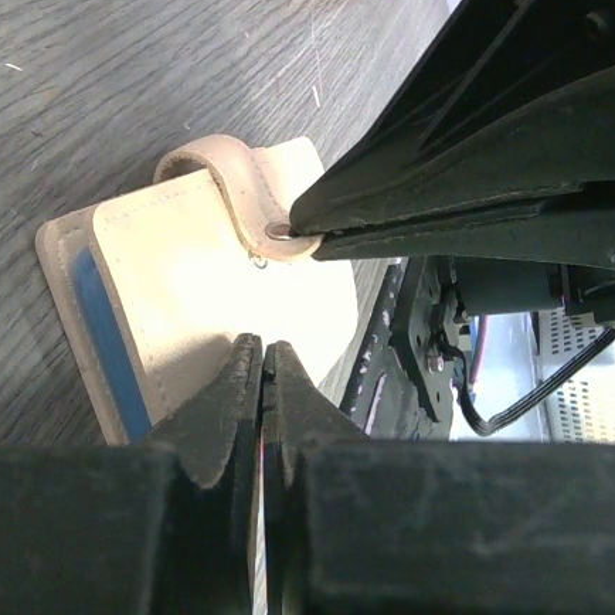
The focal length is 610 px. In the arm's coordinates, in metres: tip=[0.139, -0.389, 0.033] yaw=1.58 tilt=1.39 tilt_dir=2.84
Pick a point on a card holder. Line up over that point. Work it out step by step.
Card holder: at (214, 275)
Going straight down, the gripper lands at: (259, 352)
Error right in the image ≈ -0.017 m
Error up in the image ≈ 0.015 m
Image right, in the arm's axes = (cos(yaw), sin(yaw)) = (cos(1.58), sin(1.58)) = (-0.009, 1.000)
Image up, in the arm's axes = (-sin(yaw), cos(yaw)) = (-1.000, -0.009)
Move = error right × image right + error up × image up = -0.017 × (-0.009, 1.000) + 0.015 × (-1.000, -0.009) = (-0.015, -0.017) m
Goal = tip + move = (0.139, -0.389) + (-0.015, -0.017) = (0.124, -0.406) m
Length of the move = √((-0.015)² + (-0.017)²) = 0.023 m
Already lined up (within 0.02 m)? 0.023 ≥ 0.02, so no
